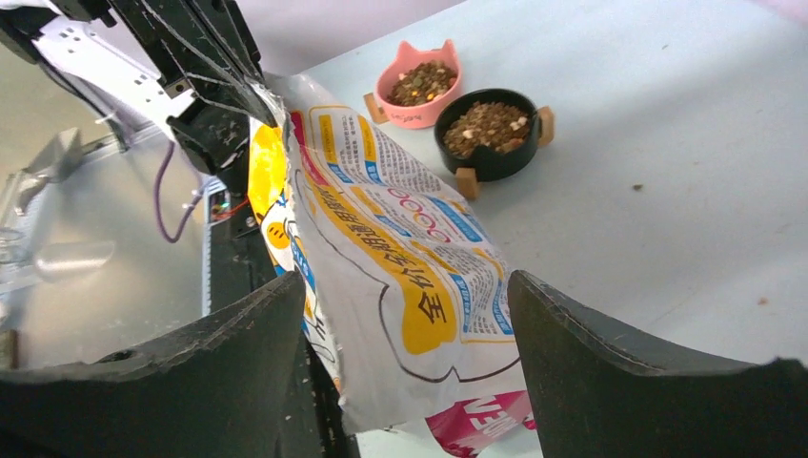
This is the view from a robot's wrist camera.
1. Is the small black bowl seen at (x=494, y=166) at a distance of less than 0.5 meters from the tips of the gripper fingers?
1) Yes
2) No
1
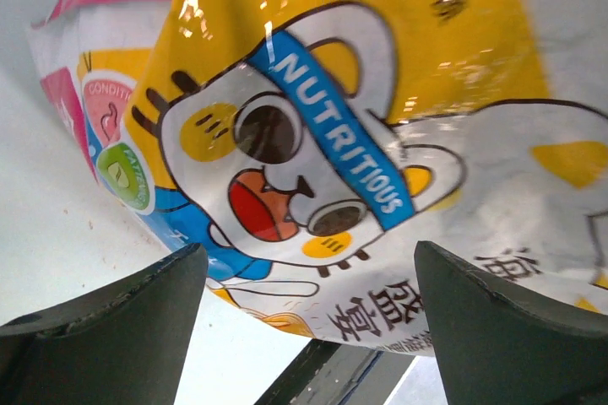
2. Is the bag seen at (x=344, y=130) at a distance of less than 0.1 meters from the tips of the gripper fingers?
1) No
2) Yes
2
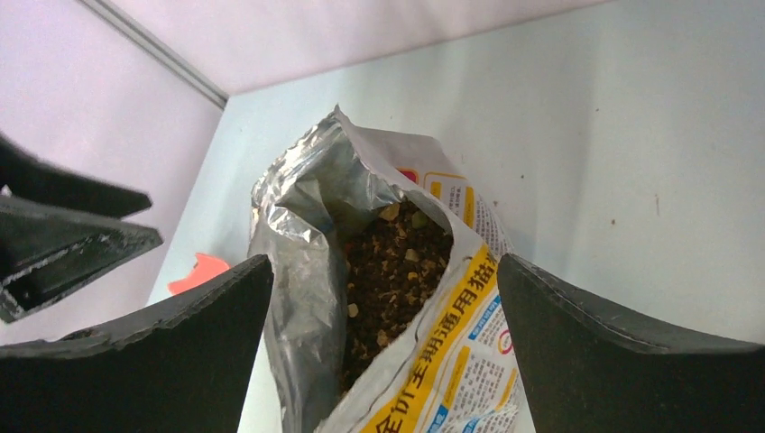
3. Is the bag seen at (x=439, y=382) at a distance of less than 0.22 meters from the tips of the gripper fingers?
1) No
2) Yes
2
